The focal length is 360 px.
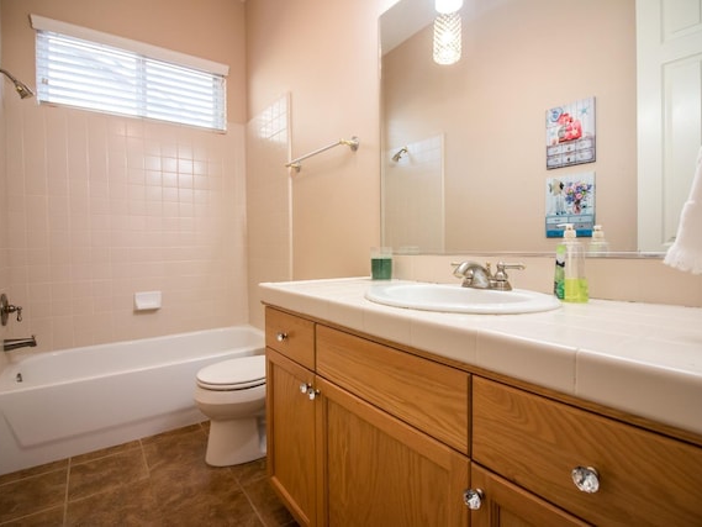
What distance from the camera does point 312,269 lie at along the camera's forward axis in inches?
79.7

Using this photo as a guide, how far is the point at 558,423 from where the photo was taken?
482mm

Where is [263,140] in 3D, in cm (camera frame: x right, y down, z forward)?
(-63, -88, 255)

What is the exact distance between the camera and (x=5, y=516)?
134 cm

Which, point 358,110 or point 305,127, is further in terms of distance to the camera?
point 305,127

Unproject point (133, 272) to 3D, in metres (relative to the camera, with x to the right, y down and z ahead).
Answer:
(-1.49, 0.06, 2.42)

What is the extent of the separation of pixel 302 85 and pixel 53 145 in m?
1.57

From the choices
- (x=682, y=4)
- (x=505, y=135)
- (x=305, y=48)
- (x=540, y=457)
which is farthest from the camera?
(x=305, y=48)

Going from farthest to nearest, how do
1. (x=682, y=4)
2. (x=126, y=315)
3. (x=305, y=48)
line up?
(x=126, y=315)
(x=305, y=48)
(x=682, y=4)

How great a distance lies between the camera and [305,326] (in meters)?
1.07

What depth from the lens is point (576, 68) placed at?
3.21 ft

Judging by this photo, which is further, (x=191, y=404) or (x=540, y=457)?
(x=191, y=404)

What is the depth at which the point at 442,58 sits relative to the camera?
1.35 metres

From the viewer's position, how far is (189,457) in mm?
1738

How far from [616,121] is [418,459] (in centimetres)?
94

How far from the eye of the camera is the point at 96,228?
2307 mm

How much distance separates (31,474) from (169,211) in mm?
1630

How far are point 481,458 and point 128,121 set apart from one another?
9.16 ft

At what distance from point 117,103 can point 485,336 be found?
278 centimetres

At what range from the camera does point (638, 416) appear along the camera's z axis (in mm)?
412

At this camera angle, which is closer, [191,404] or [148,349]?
[191,404]

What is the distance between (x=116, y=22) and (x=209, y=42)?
584mm

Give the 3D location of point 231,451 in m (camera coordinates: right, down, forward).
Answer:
(-0.56, 0.88, 1.67)
